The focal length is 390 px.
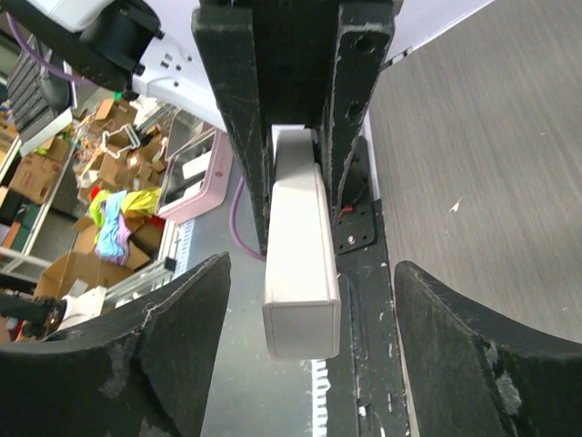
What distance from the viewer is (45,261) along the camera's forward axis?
3.389 m

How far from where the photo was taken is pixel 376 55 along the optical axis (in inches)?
6.00

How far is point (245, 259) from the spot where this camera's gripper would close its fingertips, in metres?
0.577

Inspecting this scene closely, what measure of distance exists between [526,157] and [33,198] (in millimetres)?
3961

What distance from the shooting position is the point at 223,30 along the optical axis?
14.3 cm

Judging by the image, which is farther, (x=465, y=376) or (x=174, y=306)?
(x=174, y=306)

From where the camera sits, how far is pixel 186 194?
947mm

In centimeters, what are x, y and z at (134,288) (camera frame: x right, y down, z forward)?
(-36.0, 16.1, 93.1)

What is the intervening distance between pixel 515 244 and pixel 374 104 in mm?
356

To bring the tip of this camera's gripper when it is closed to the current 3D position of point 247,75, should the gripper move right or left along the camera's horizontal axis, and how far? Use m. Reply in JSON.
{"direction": "left", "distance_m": 0.025}

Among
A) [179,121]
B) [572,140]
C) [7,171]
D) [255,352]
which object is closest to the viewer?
[572,140]

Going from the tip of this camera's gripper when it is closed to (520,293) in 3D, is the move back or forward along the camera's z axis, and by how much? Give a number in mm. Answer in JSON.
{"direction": "forward", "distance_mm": 230}

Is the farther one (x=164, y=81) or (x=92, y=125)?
(x=92, y=125)

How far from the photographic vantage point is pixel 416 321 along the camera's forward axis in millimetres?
111

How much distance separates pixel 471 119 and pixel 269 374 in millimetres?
450

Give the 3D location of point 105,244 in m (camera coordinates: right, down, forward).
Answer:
(-1.254, 0.176, 2.747)

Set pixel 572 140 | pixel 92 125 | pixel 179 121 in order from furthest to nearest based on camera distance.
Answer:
pixel 92 125 > pixel 179 121 > pixel 572 140

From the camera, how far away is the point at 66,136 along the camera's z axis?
12.881 feet

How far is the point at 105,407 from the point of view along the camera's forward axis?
0.066m

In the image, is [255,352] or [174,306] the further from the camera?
[255,352]

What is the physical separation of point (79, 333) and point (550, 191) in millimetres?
457

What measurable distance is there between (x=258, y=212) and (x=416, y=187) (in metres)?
0.381

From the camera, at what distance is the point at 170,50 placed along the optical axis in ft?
1.449

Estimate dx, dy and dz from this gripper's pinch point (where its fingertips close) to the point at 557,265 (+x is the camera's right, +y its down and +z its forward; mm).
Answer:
(256, 29, 218)

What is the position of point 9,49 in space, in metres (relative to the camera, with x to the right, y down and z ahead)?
(-2.521, -1.517, 3.695)

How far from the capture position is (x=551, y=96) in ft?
1.463

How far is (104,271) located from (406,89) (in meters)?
2.564
